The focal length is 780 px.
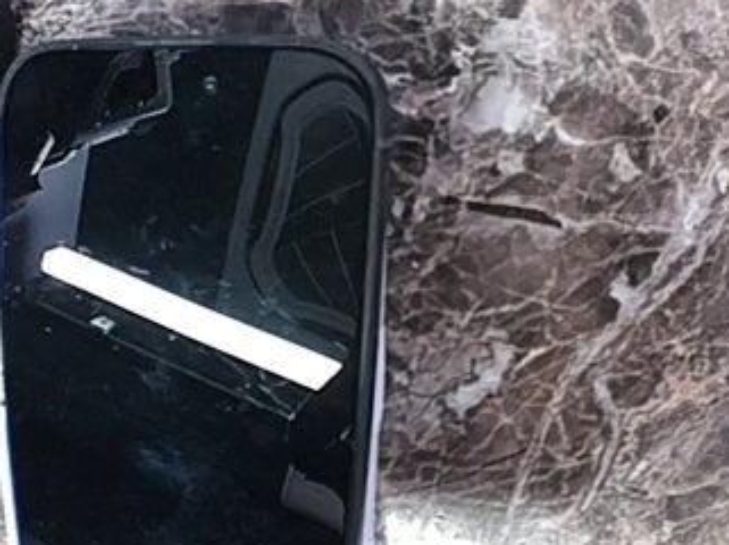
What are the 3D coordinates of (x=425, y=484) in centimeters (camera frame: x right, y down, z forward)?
(1.2, 4.0, 14.4)

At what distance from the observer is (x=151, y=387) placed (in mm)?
130

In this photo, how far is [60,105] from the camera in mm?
125

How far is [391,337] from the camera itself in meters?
0.142

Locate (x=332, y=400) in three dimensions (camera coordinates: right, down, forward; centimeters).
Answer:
(-0.5, 2.1, 12.5)

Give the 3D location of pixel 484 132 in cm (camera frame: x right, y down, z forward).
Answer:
(2.1, -2.5, 13.6)

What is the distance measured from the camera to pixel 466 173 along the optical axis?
0.450ft

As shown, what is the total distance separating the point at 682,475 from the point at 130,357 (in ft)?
0.343

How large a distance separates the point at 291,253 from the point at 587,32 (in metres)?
0.066

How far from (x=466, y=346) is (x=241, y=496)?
0.158 feet

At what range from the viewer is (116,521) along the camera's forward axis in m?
0.136

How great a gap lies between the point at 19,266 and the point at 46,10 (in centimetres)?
5.5

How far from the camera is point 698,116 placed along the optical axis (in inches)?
5.14

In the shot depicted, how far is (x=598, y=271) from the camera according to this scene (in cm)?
13.6

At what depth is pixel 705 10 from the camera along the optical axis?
12.8 cm

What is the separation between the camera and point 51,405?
134 mm

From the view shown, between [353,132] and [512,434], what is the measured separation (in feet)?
0.208

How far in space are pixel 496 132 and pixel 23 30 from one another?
0.319ft
